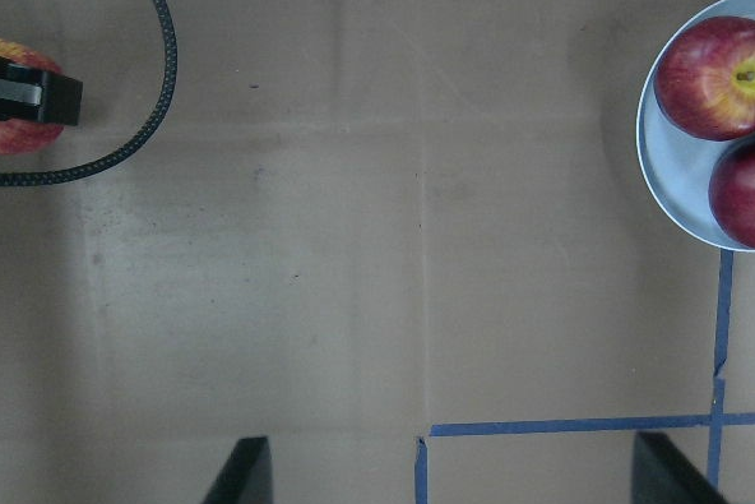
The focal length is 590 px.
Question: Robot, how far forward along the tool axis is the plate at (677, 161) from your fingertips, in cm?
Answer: approximately 29.2 centimetres

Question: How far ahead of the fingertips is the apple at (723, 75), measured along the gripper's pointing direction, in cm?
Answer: approximately 22.3 centimetres

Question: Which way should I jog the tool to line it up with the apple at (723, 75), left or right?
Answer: right

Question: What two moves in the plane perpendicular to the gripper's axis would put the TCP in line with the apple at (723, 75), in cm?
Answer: right 18.4 centimetres and up 13.5 centimetres

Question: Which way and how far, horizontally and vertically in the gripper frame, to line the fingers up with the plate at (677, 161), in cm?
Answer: right 18.9 centimetres and up 8.4 centimetres

